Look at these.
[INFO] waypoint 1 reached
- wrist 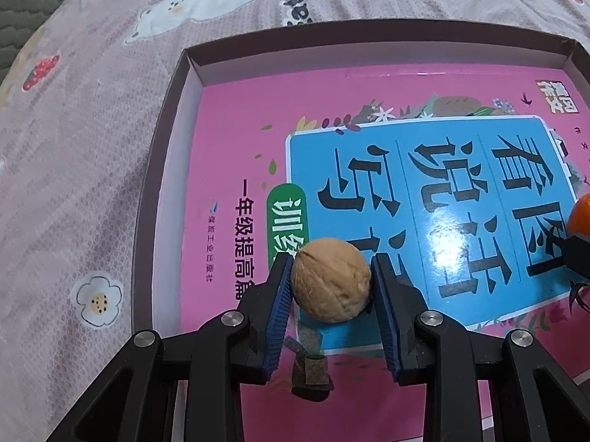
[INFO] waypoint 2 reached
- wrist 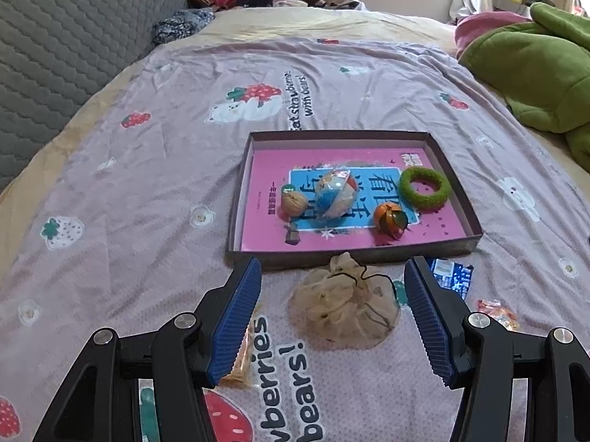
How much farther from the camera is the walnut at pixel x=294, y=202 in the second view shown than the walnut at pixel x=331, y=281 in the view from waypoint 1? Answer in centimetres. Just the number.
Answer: 26.6
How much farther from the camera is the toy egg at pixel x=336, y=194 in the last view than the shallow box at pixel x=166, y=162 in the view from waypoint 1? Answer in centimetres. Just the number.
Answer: 20.8
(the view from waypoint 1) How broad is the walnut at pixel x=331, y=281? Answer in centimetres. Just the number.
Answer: 2.8
